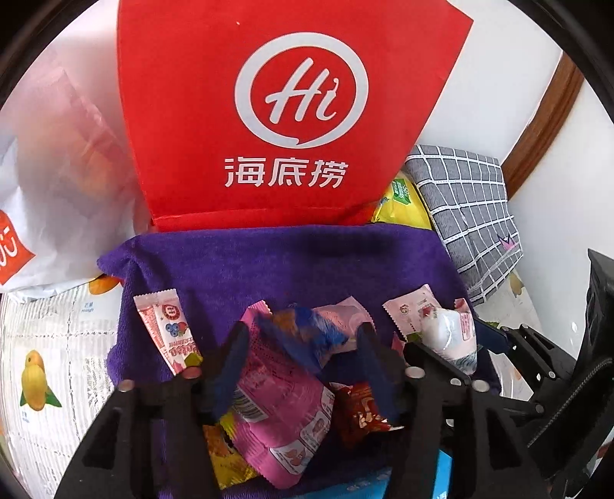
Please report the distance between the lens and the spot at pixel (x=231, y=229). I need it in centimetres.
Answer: About 19.5 cm
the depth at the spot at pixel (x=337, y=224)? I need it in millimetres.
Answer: About 239 mm
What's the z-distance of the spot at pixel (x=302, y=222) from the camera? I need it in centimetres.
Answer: About 22.0 cm
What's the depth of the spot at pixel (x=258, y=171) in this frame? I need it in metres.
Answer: About 0.161 m
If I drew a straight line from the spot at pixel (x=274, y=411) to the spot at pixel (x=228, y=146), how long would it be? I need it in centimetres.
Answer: About 16.0 cm
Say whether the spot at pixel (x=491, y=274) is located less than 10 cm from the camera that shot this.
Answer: Nope
